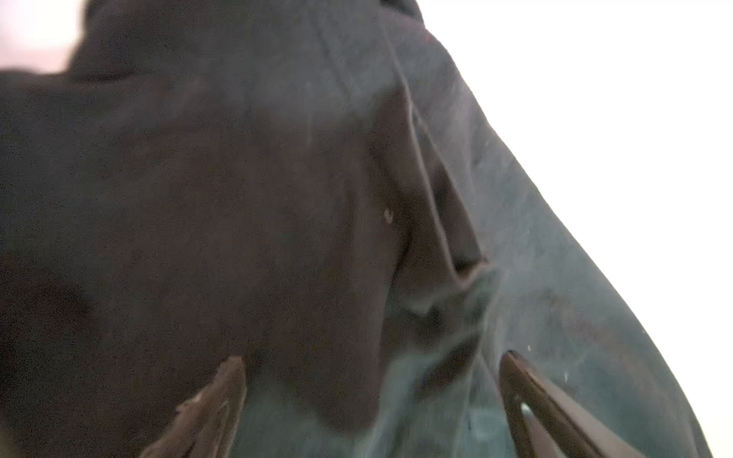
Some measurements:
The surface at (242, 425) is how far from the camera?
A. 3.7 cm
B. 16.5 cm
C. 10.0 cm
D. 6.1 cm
C.
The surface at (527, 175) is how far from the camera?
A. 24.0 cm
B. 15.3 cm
B.
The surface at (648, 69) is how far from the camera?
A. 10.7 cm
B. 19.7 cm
B.
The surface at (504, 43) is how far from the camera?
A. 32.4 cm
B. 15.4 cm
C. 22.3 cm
B.
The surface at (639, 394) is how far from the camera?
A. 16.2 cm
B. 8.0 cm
A.
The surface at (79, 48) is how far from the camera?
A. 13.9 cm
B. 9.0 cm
B.
